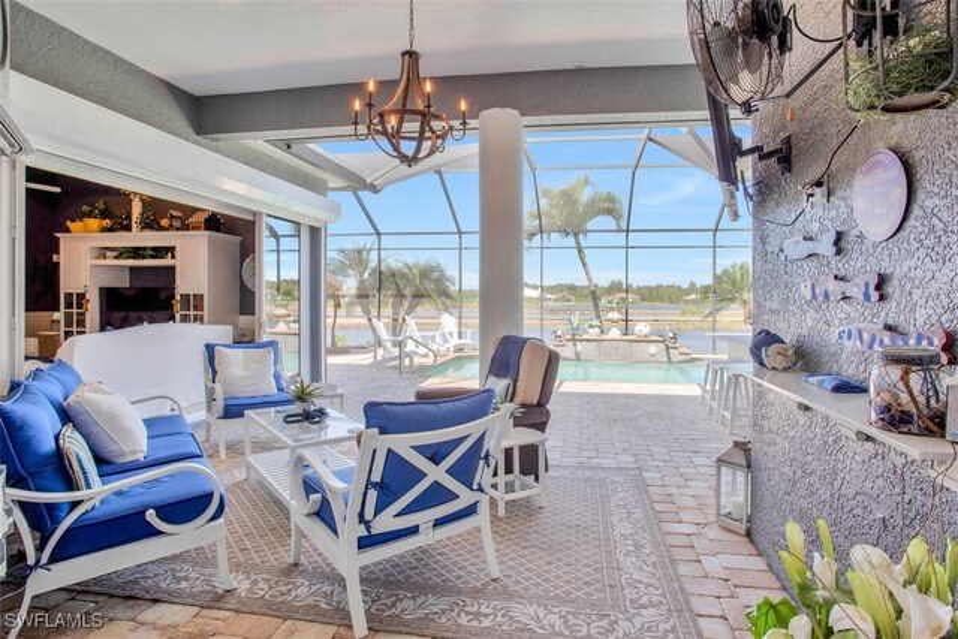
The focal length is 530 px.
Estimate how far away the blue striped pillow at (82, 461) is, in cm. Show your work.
Endpoints: (65, 425), (90, 490)
Real size ≈ 27.6 cm
Size in pixels = √((90 - 65)² + (490 - 425)²) = 70 px
Distance = focal length × real size / size in pixels = 530 × 27.6 / 70 = 209.0 cm
